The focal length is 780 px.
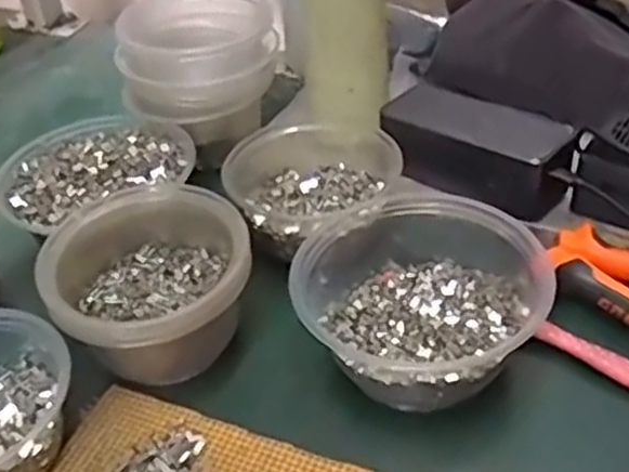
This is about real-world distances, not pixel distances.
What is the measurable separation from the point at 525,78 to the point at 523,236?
20.5 centimetres

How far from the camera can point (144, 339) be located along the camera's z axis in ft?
1.30

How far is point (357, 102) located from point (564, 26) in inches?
6.52

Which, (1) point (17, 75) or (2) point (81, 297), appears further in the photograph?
(1) point (17, 75)

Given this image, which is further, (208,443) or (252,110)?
(252,110)

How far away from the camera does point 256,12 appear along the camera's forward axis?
586mm

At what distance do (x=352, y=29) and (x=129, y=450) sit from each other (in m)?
0.32

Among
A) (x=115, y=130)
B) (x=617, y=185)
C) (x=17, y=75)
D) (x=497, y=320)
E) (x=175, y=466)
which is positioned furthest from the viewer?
(x=17, y=75)

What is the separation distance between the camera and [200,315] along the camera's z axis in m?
0.41

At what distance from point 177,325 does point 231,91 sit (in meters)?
0.20

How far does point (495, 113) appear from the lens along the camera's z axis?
1.746ft

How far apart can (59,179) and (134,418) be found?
187 millimetres

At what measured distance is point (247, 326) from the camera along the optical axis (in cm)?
46.6

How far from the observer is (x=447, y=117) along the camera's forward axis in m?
0.54

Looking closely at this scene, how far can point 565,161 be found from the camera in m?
0.51

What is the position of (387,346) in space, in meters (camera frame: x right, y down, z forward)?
(0.041, 0.063, 0.441)

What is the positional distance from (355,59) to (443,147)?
9.4 centimetres

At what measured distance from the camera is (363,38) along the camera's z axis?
1.821 feet

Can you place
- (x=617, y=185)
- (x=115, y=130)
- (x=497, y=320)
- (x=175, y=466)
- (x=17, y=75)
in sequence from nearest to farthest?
1. (x=175, y=466)
2. (x=497, y=320)
3. (x=617, y=185)
4. (x=115, y=130)
5. (x=17, y=75)

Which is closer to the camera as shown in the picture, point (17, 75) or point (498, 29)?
point (498, 29)

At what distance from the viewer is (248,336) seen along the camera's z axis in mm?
465

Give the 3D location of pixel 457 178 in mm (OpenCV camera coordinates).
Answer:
(99, -40, 540)

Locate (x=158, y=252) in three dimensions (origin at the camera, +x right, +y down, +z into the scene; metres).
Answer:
(-0.097, 0.010, 0.480)
